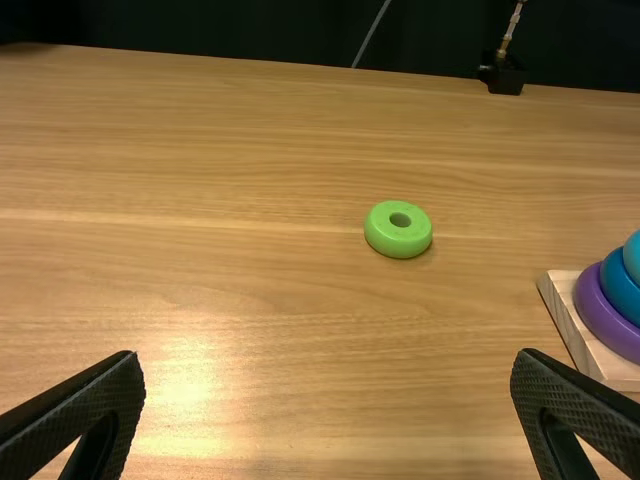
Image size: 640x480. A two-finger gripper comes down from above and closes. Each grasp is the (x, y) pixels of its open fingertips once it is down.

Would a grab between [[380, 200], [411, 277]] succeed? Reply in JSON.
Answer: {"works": true}

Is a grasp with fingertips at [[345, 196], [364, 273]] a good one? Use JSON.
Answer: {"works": false, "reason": "slips"}

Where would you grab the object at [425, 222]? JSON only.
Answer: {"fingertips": [[350, 222], [442, 248]]}

